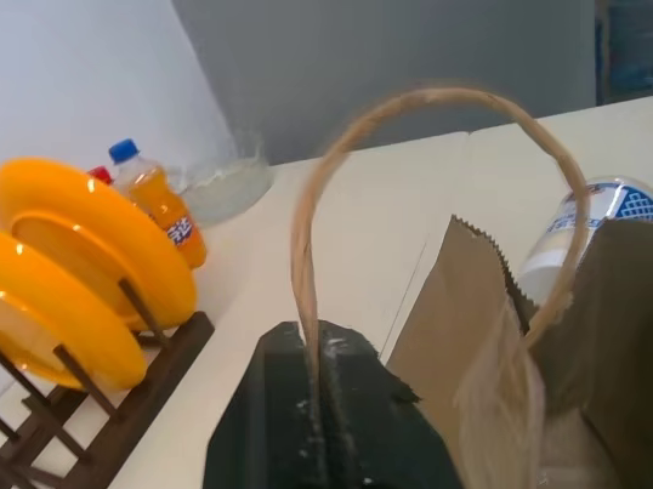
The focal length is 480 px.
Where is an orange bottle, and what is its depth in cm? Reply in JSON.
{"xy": [141, 181], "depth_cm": 48.6}
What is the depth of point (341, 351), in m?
0.08
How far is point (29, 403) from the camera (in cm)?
30.5
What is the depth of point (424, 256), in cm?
40.0
